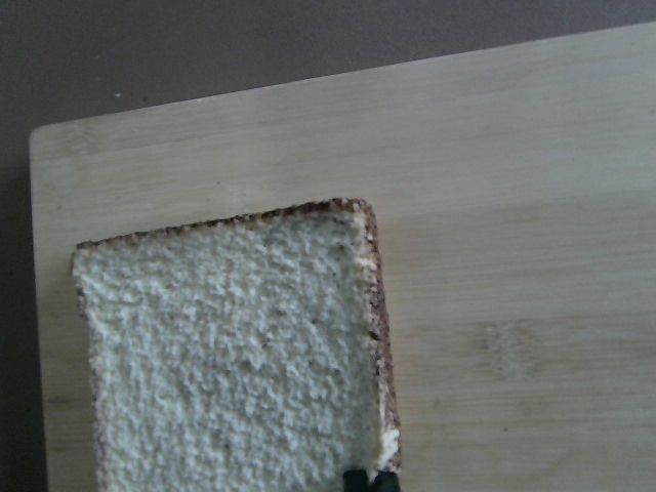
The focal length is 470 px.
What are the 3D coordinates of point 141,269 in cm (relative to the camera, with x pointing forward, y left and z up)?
(14.9, 5.9, -0.8)

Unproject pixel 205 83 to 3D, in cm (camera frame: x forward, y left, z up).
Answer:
(19.9, 5.2, 6.8)

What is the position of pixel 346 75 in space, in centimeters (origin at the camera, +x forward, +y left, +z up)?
(17.5, -0.7, 6.2)

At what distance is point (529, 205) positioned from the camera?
0.523ft

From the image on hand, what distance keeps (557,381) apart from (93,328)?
0.150 m

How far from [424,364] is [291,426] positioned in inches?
2.01

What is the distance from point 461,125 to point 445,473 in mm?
119

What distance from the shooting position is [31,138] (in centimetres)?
19.9

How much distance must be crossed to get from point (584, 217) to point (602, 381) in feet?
0.174

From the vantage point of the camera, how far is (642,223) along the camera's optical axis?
152 mm

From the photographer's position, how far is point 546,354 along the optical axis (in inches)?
6.12

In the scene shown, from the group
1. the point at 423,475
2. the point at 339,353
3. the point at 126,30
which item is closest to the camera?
the point at 339,353

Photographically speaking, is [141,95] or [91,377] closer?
[91,377]

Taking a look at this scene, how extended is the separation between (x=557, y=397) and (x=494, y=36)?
0.128 metres

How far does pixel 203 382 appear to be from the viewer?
143 millimetres

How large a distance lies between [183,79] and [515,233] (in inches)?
5.80

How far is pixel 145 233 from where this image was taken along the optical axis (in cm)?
15.1

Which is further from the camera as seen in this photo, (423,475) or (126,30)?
(126,30)

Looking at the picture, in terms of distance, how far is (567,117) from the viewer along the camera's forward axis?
159mm

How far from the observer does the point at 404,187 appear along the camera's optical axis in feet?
0.550

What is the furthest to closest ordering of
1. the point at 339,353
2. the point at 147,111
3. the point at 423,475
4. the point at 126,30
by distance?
the point at 126,30
the point at 147,111
the point at 423,475
the point at 339,353

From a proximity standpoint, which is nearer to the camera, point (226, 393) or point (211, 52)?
point (226, 393)

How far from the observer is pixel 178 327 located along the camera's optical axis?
14.6cm
